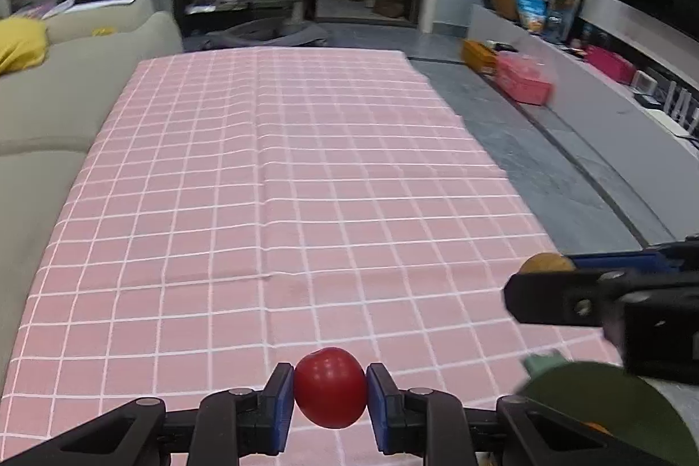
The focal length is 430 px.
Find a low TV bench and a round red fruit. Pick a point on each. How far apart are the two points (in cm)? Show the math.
Low TV bench: pixel (604, 105), depth ≈ 145.1 cm
Round red fruit: pixel (332, 387), depth ≈ 13.6 cm
Difference in the image plane ≈ 138.9 cm
Depth difference = 145.1 − 13.6 = 131.5 cm
Straight-line distance = √(difference in the image plane² + depth difference²) = √(138.9² + 131.5²) = 191.3 cm
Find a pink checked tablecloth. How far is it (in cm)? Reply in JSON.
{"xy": [288, 166], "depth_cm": 53.5}
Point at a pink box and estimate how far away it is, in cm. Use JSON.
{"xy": [525, 77], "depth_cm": 173.3}
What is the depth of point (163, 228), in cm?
44.3
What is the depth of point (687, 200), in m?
1.110
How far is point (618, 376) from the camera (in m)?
0.261
